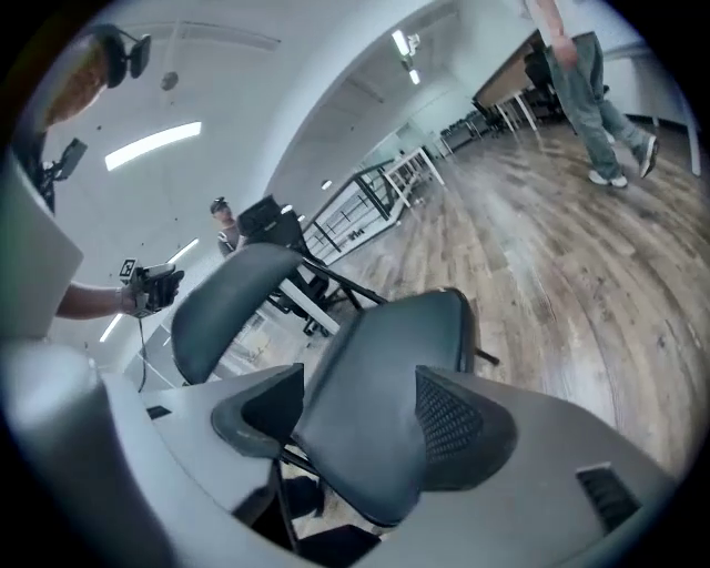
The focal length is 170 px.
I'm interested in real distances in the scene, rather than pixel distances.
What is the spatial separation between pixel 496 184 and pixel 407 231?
1110 millimetres

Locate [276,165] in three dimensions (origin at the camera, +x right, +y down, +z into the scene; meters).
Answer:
(-1.495, -2.134, 2.508)

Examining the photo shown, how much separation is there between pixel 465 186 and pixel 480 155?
1.61 m

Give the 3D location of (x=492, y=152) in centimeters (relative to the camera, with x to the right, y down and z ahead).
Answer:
(233.3, -229.8, 202.6)

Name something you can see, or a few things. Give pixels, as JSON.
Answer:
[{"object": "seat", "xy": [377, 411]}]

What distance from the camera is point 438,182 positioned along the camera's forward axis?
9.208 feet

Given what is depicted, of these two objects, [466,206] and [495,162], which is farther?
[495,162]

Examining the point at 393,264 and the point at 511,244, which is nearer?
the point at 511,244

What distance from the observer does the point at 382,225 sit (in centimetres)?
277.2

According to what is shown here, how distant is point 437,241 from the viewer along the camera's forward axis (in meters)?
1.30

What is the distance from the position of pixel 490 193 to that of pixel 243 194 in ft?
14.96

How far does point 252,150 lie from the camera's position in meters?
2.38

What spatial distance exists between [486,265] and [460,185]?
70.54 inches

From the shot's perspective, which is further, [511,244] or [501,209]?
[501,209]

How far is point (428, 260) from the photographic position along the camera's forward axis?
3.939ft

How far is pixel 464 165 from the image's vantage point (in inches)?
99.68

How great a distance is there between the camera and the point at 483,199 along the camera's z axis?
1.25 metres

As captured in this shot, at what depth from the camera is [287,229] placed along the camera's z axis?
3.779 feet
